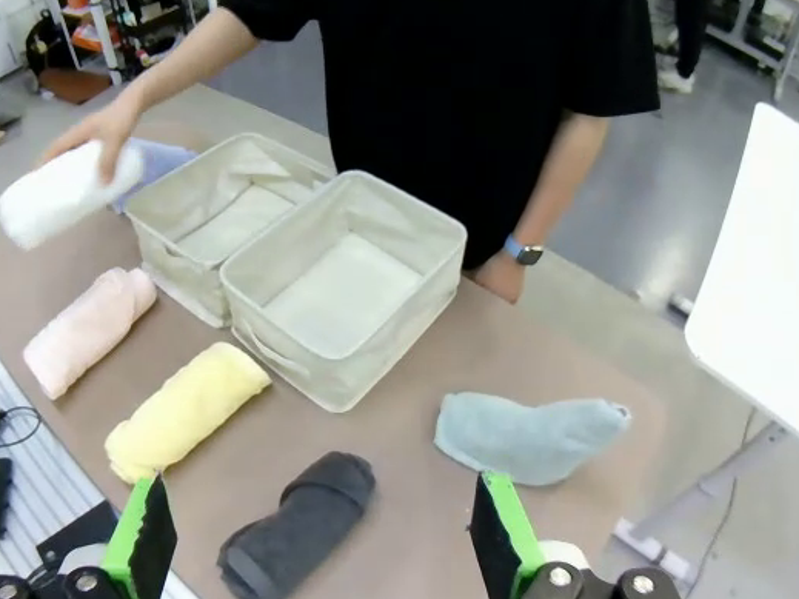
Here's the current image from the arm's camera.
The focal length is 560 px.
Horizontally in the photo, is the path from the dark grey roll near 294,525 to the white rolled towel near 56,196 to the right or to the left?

Left

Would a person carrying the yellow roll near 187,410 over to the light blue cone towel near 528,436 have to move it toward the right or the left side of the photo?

Right

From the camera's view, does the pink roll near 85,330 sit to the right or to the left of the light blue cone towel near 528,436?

Left

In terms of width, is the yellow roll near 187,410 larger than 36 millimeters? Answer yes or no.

Yes

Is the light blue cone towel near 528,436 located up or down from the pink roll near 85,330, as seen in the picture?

Down

